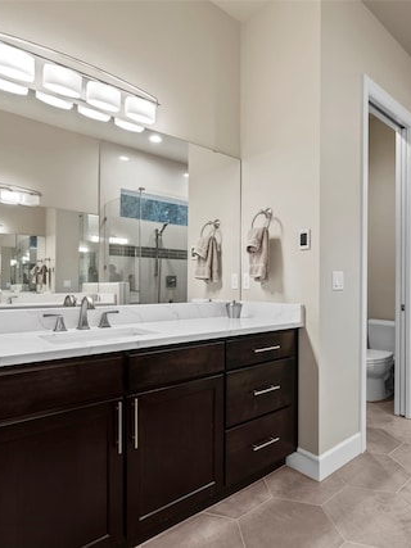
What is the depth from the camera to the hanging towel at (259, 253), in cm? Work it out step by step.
Edge pixels: (259, 226), (258, 281)
True size parallel to the image plane ≈ 34.0 cm
Apparent size = √((259 − 258)² + (281 − 226)²) = 55 px
Focal length ≈ 360 px
Distance = focal length × true size ÷ apparent size = 360 × 34.0 ÷ 55 = 222.5 cm
